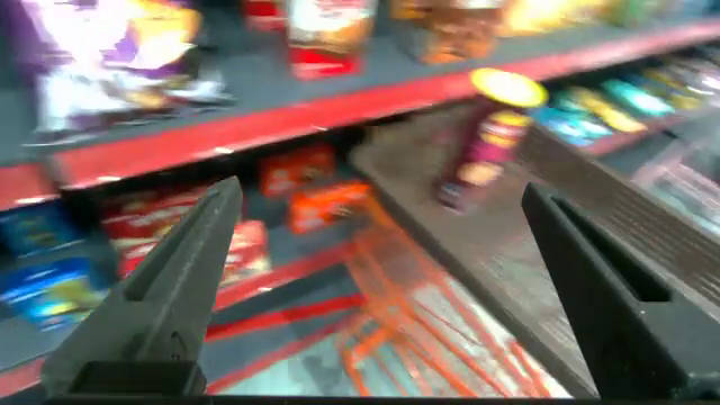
From this vantage point, how far off is the yellow plastic lid at pixel <509, 87>? In centimeters, please.
Estimated at 46.1 centimetres.
What's the length of the vector from the spot at <610, 303> to the yellow plastic lid at pixel <509, 87>? In centimeters, please.
roughly 43.5 centimetres
Depth estimate for the spot at <673, 91>, please. In centimeters, please.
Approximately 149.7 centimetres.
Quick one: depth of the spot at <659, 222>? In centimeters, please.
58.5 centimetres or so.
What is the distance between the camera and the spot at <590, 254>? In centimeters, please.
Approximately 9.2 centimetres.
Compared to the spot at <610, 303>, how much farther from the lens is the spot at <266, 333>? In centimeters, please.
Looks like 99.5 centimetres.
